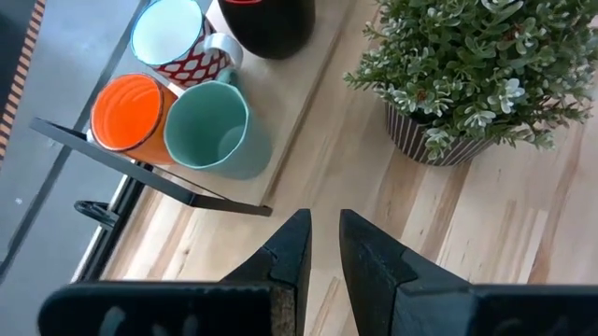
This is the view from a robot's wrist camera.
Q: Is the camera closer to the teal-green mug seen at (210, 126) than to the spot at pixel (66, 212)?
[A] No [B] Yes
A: B
